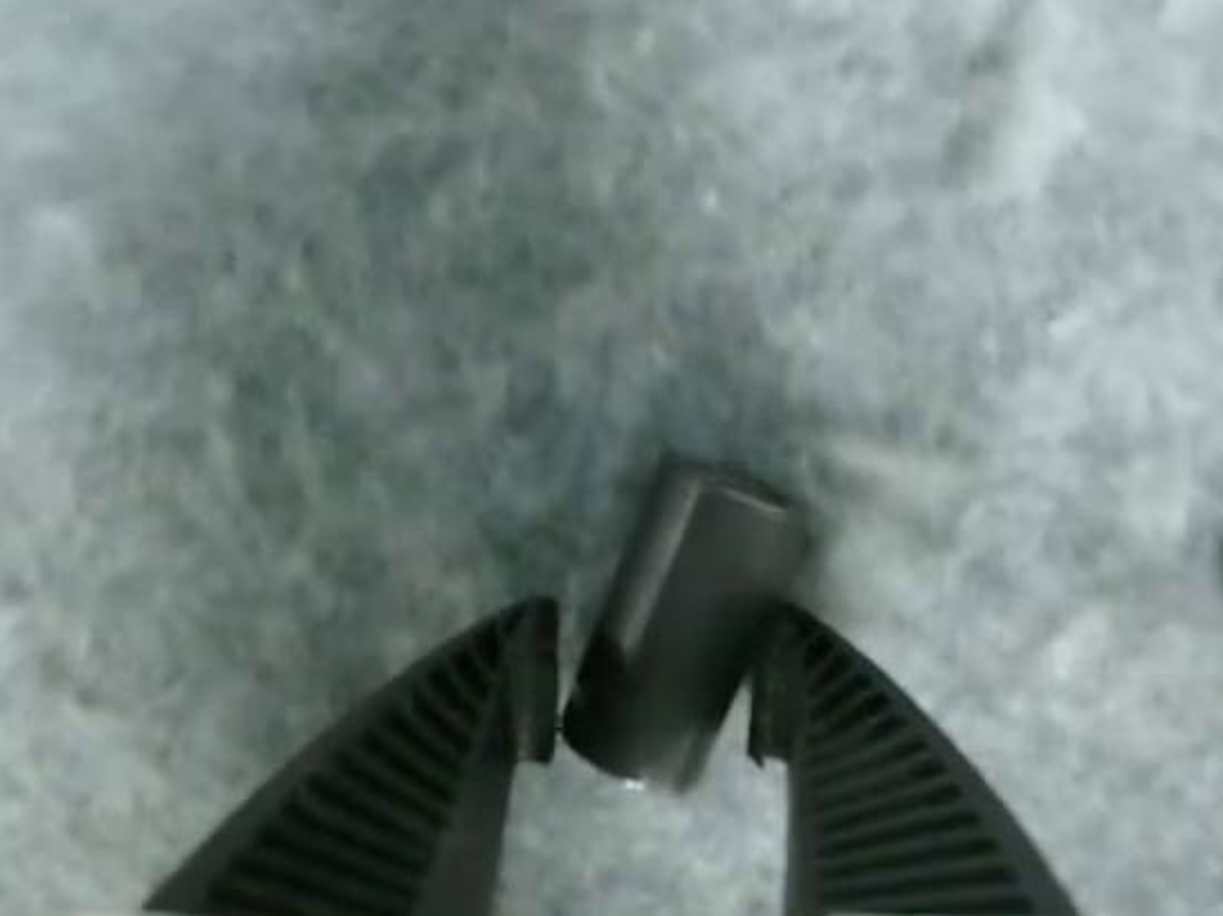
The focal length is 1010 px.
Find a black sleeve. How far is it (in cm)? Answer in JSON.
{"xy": [681, 609], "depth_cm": 10.8}
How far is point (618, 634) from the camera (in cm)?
11.0
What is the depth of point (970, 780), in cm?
9.3
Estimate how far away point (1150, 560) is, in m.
0.113
